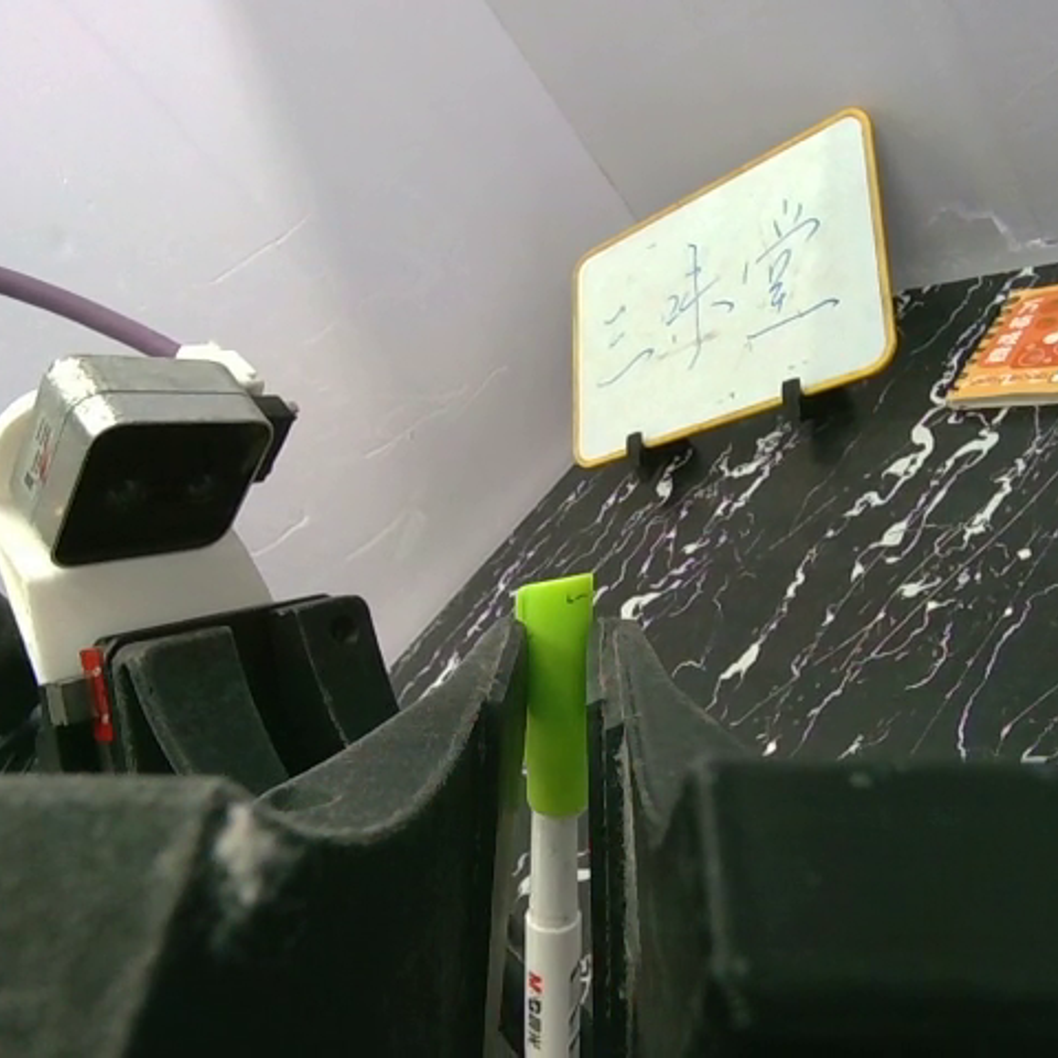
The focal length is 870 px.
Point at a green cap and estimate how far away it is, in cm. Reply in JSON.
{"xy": [554, 607], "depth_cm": 14.4}
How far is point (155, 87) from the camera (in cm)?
66.5
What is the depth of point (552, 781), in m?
0.149
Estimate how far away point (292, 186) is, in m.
0.723
